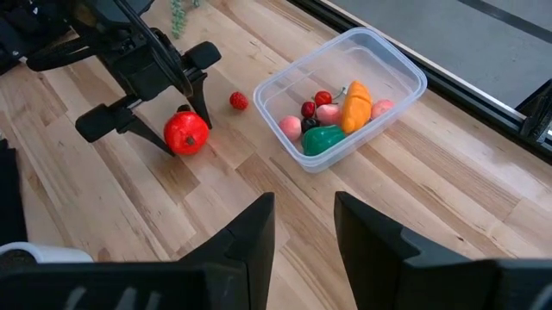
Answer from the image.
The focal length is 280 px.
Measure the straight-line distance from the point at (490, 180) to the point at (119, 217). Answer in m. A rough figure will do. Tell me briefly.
Roughly 0.48 m in a straight line.
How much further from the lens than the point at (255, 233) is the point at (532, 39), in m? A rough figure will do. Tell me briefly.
Close to 1.44 m.
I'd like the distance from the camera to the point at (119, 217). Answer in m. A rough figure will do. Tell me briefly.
Depth: 0.38 m.
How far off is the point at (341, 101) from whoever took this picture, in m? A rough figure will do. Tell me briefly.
The depth is 0.40 m.
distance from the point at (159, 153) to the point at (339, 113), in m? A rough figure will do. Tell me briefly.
Best guess: 0.26 m.
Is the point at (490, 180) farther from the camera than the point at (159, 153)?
nope
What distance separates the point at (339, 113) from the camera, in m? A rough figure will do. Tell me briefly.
Around 0.37 m.
